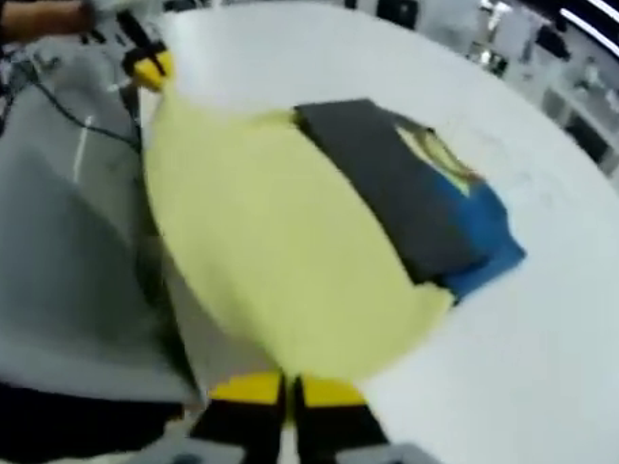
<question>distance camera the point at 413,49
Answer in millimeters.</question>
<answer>796 millimeters.</answer>
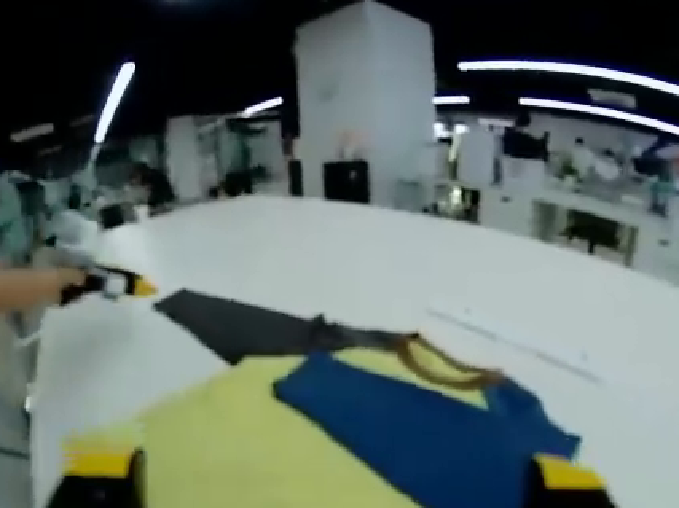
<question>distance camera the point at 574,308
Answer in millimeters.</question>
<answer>491 millimeters.</answer>
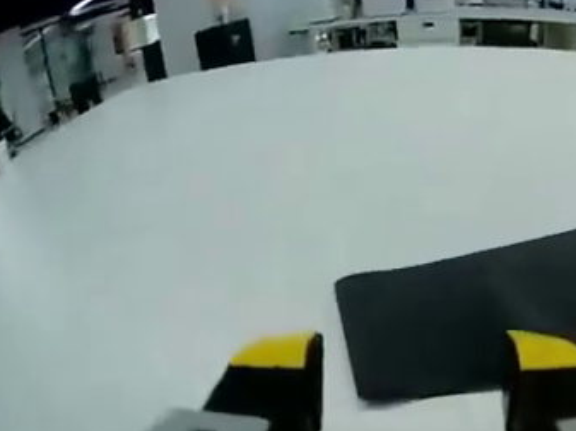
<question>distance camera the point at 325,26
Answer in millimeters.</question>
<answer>2214 millimeters.</answer>
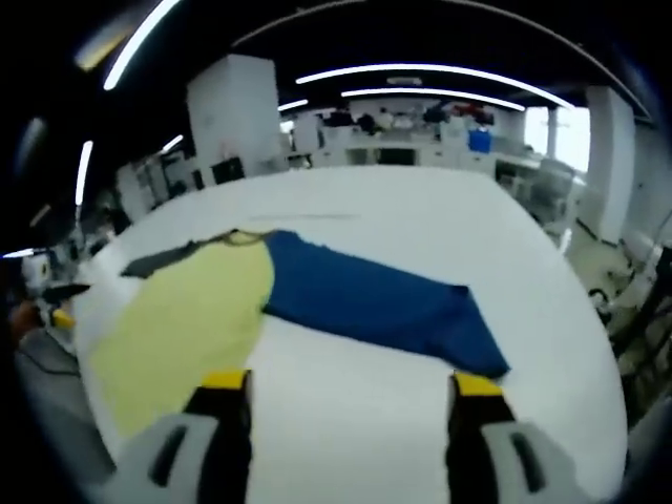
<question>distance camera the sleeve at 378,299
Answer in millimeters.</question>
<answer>242 millimeters.</answer>
